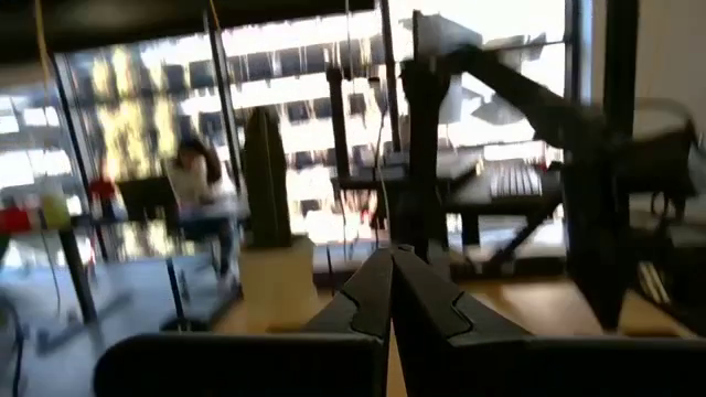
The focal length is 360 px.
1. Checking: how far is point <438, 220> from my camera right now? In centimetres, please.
Roughly 68.2 centimetres from the viewpoint.
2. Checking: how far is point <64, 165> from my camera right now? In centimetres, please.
Estimated at 338.0 centimetres.
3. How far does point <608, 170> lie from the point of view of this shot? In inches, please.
Approximately 16.6 inches.
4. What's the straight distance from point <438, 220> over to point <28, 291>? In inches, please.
Around 153.1 inches.
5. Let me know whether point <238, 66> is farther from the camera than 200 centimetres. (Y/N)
Y
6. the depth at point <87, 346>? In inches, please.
Its depth is about 85.1 inches.
